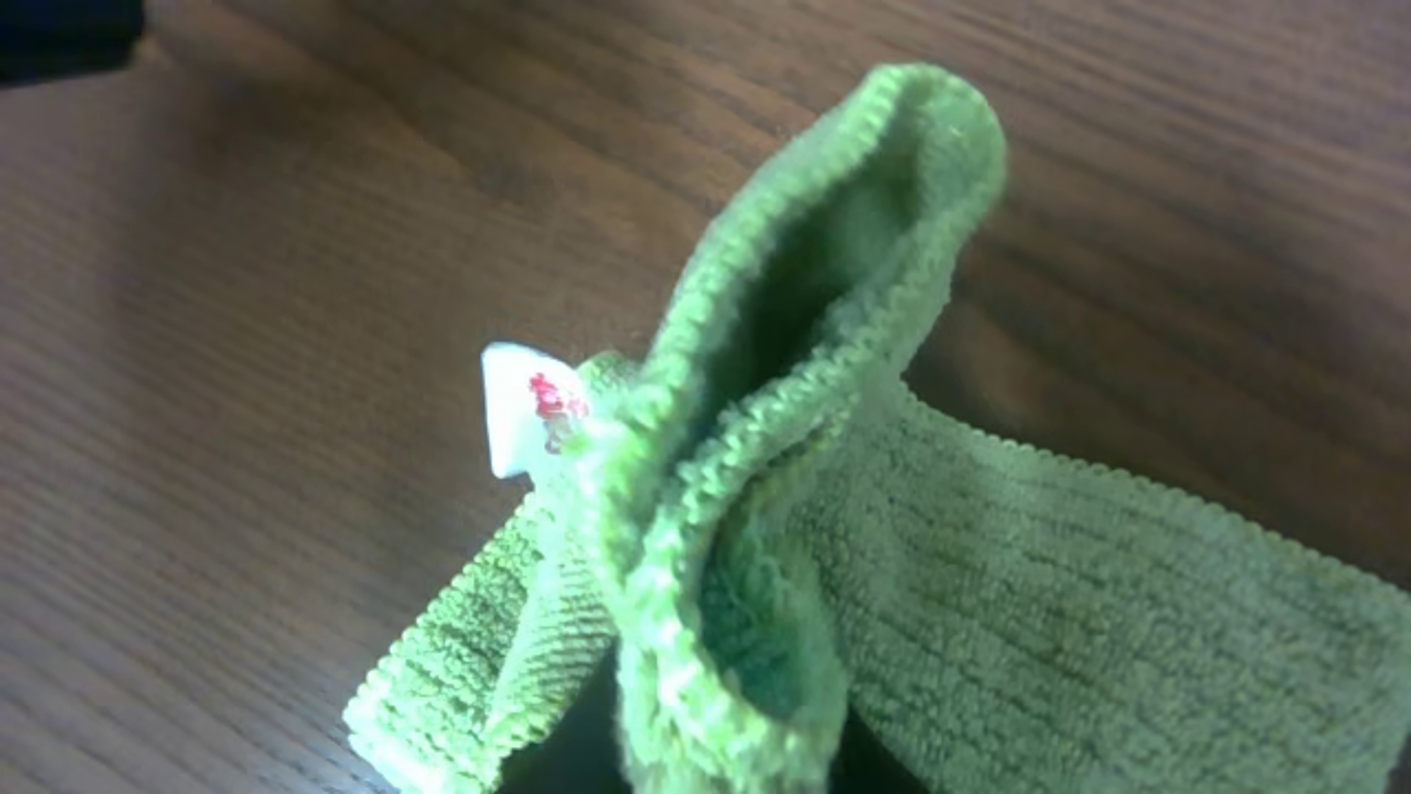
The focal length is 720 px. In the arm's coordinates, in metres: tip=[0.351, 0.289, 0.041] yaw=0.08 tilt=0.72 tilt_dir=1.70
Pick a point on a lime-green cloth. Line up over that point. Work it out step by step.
Lime-green cloth: at (830, 552)
Spot straight below the gripper: (710, 641)
Error right in the picture ≈ 0.021 m
Error up in the picture ≈ 0.015 m
Picture right, in the arm's axes = (cos(yaw), sin(yaw)) = (cos(0.08), sin(0.08)) = (0.997, 0.080)
Picture up, in the arm's axes = (-sin(yaw), cos(yaw)) = (-0.080, 0.997)
Move = error right × picture right + error up × picture up = 0.021 × (0.997, 0.080) + 0.015 × (-0.080, 0.997) = (0.020, 0.017) m
New position = tip + move = (0.351, 0.289) + (0.020, 0.017) = (0.371, 0.306) m
Distance to move = √(0.020² + 0.017²) = 0.026 m
Lined up already (within 0.02 m)? 0.026 ≥ 0.02, so no
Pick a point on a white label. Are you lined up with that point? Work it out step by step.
White label: at (536, 395)
Spot straight below the gripper: (710, 641)
Error right in the picture ≈ -0.035 m
Error up in the picture ≈ 0.047 m
Picture right, in the arm's axes = (cos(yaw), sin(yaw)) = (cos(0.08), sin(0.08)) = (0.997, 0.080)
Picture up, in the arm's axes = (-sin(yaw), cos(yaw)) = (-0.080, 0.997)
Move = error right × picture right + error up × picture up = -0.035 × (0.997, 0.080) + 0.047 × (-0.080, 0.997) = (-0.039, 0.044) m
New position = tip + move = (0.351, 0.289) + (-0.039, 0.044) = (0.312, 0.333) m
Distance to move = √((-0.039)² + 0.044²) = 0.059 m
Lined up (within 0.02 m)? 0.059 ≥ 0.02, so no
